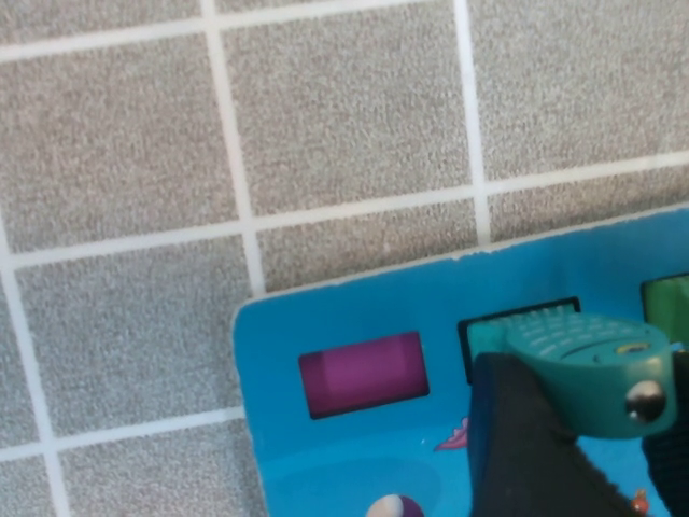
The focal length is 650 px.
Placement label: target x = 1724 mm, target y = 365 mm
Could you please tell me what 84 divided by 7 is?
84 divided by 7 is 12.

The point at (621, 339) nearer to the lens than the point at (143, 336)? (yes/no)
Yes.

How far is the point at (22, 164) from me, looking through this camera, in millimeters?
132 millimetres.

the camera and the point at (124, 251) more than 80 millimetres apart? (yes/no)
Yes.

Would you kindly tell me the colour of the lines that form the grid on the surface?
The grid lines are white.

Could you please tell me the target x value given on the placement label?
The target x value is 1724 mm.

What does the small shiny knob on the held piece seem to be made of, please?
The knob seems to be made of metal.

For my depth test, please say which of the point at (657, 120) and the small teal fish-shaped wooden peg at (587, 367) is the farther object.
The point at (657, 120).

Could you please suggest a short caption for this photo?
Gripper holding a puzzle piece

